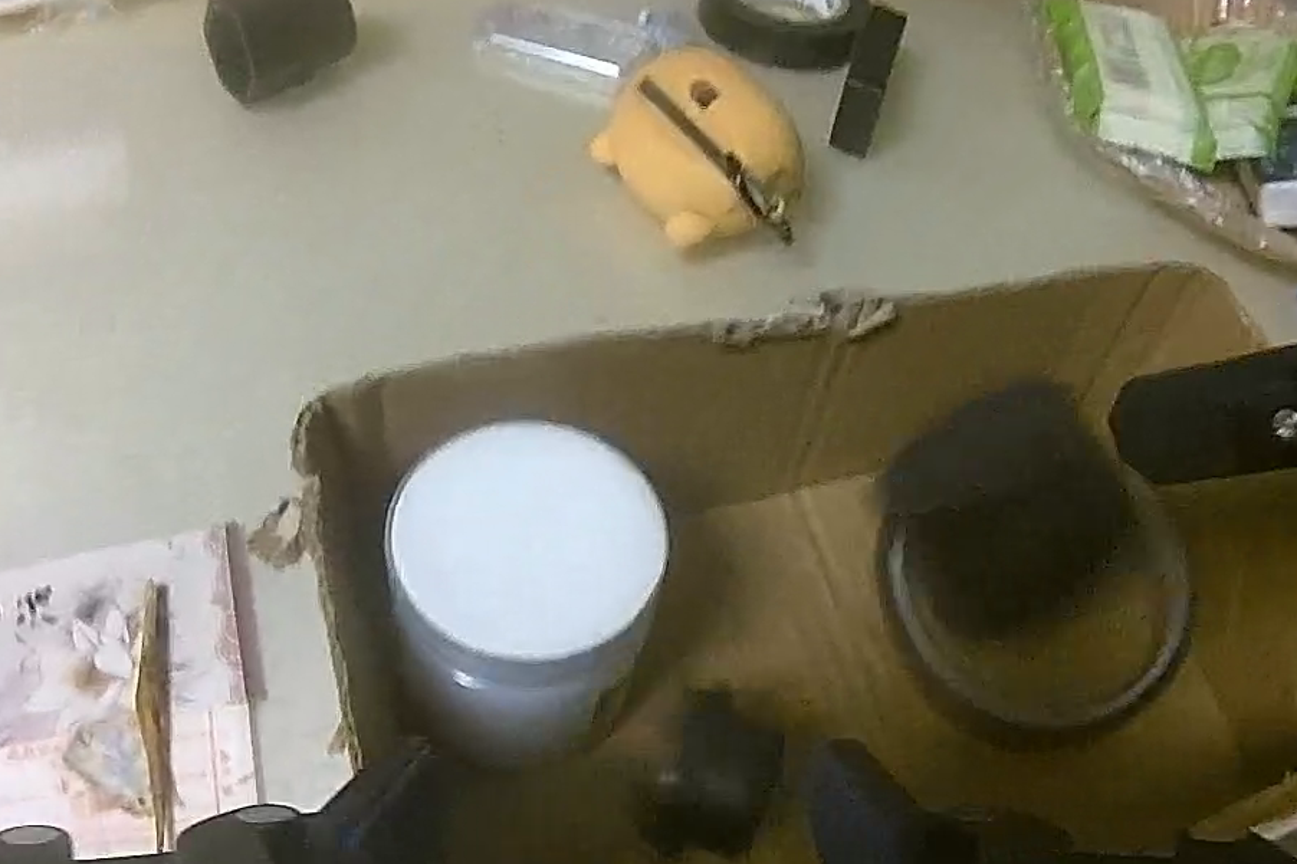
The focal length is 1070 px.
**Actual length of the white-lidded jar located at 529,538, please. Use centimetres. Reply in plain English.**
In real life, the white-lidded jar located at 529,538 is about 7.0 centimeters long.

**How wide does the hand have to open to take the white-lidded jar located at 529,538? Use centimetres. Reply in plain English.**
To fit around the white-lidded jar located at 529,538, the fingers should spread 4.8 centimeters.

**Work out how far the white-lidded jar located at 529,538 is from the black tape roll located at 784,12. Use centimetres. Reply in plain English.**
As the crow flies, the white-lidded jar located at 529,538 to the black tape roll located at 784,12 is 32.2 centimeters.

**Tell me which of the black tape roll located at 784,12 and the white-lidded jar located at 529,538 sits nearer to the lens. Reply in plain English.**
Of the black tape roll located at 784,12 and the white-lidded jar located at 529,538, the lower depth value goes to the white-lidded jar.

